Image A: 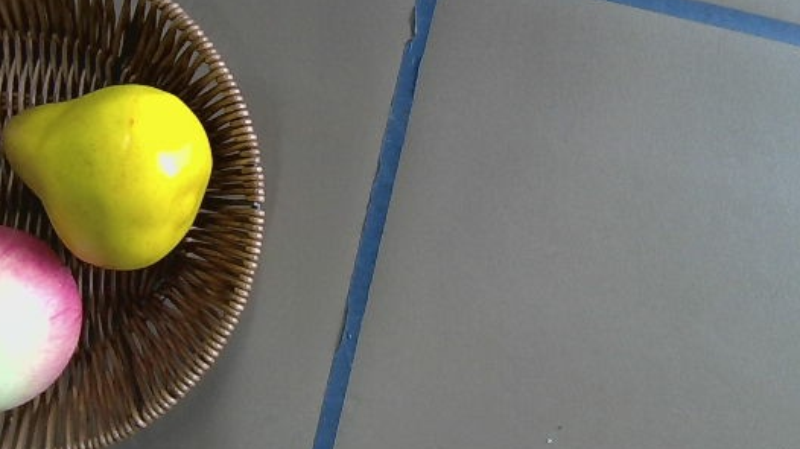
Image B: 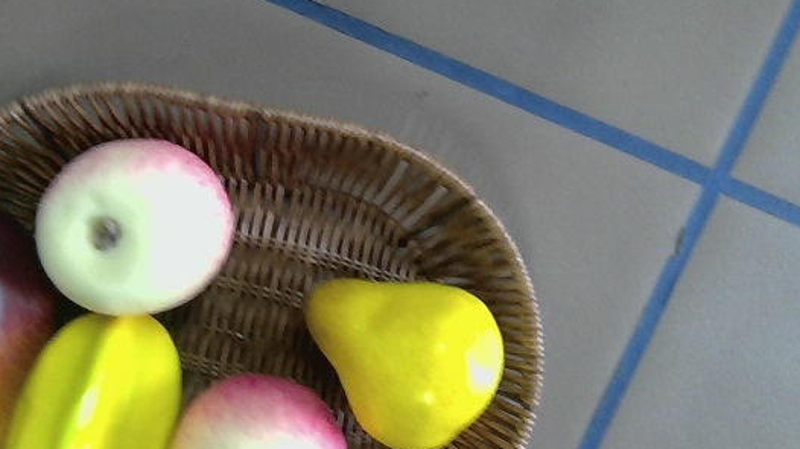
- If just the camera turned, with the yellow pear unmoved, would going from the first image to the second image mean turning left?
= yes
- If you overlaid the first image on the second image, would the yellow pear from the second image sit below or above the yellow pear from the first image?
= below
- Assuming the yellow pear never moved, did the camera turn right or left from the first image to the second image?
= left
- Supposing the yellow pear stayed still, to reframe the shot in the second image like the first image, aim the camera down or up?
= down
